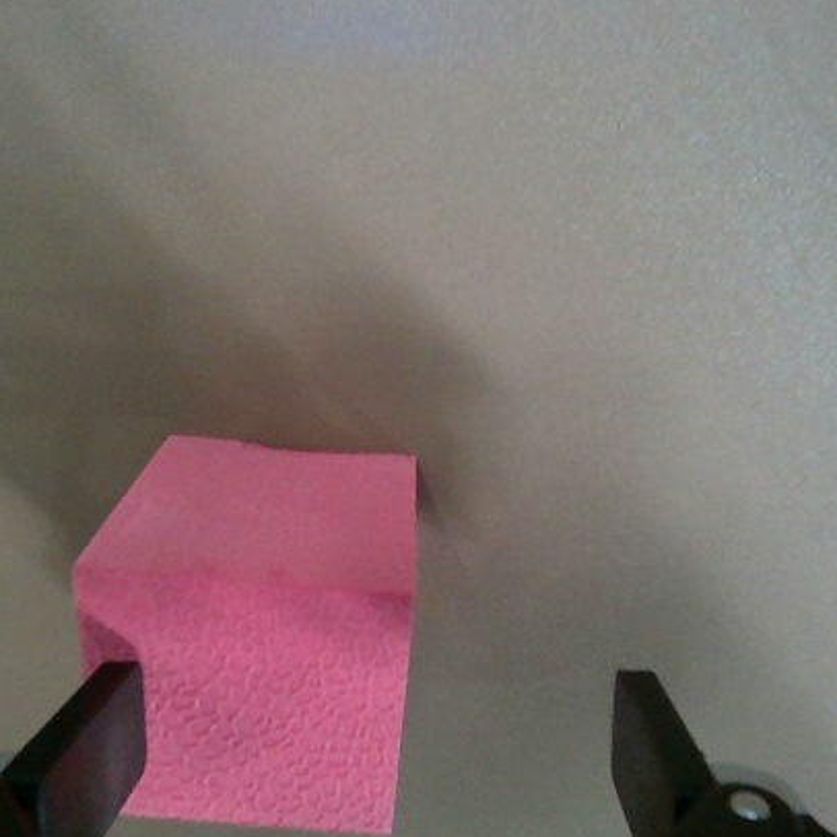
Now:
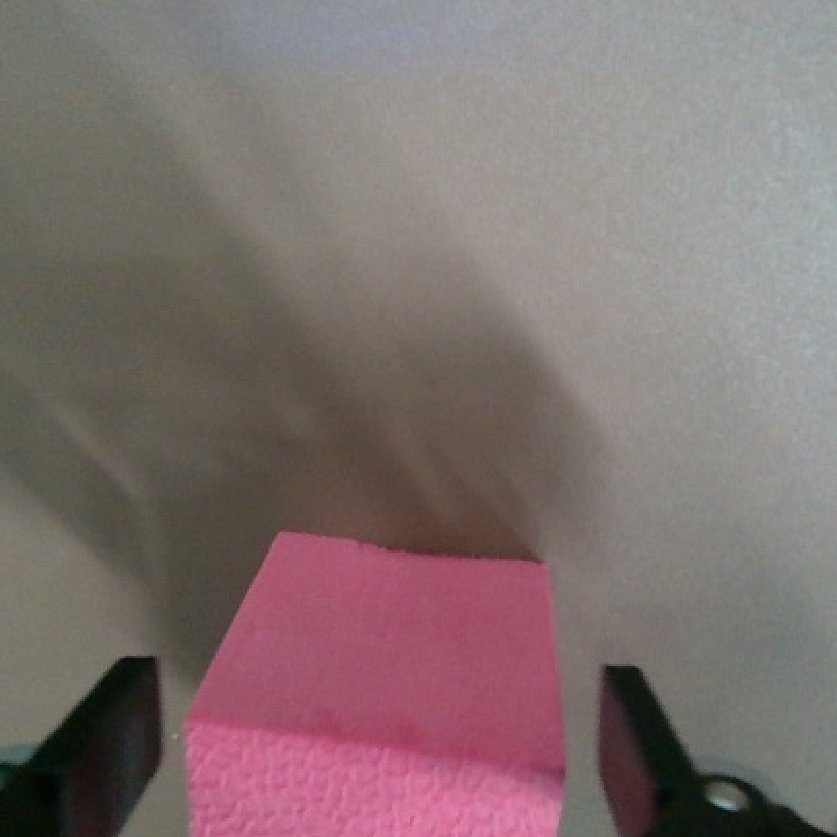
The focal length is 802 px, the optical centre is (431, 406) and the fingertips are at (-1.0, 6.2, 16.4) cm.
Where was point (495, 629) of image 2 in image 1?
[363, 504]
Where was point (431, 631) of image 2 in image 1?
[305, 504]
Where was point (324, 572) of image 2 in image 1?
[210, 464]
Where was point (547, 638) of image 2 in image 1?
[408, 507]
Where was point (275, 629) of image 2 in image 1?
[160, 504]
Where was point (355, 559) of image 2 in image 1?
[239, 455]
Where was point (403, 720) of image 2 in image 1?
[273, 565]
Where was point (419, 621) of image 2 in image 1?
[295, 497]
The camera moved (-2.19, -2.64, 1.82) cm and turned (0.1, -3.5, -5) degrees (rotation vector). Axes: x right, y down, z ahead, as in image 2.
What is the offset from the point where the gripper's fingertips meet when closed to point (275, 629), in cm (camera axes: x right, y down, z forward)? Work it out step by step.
In image 1: (160, 504)
Lens distortion: small
Without the rotation = (160, 504) rotated by (-0.1, 3.5, 5) degrees = (206, 482)
Parallax in y = 482 − 629 = -147 px
Pixels from centre = 482 − 406 = 76 px
Depth = (focal length × move down − pixels from centre × move ahead) / parallax = (802 × (-2.64) − 76 × 1.82) / (-147) = (-2117.28 − 138.32) / (-147) = -2255.6 / (-147) = 15.3 cm
Right of the camera = (x − centre x) × depth / focal length = (275 − 431) × 15.3 / 802 = -3.0 cm
Down from the camera = (y − centre y) × depth / focal length = (629 − 406) × 15.3 / 802 = 4.3 cm
Offset = (right, down, depth) − fingertips = (-3.0, 4.3, 15.3) − (-1.0, 6.2, 16.4) = (-2.0, -1.9, -1.1) cm
Would the fingertips close on that exact spot? no
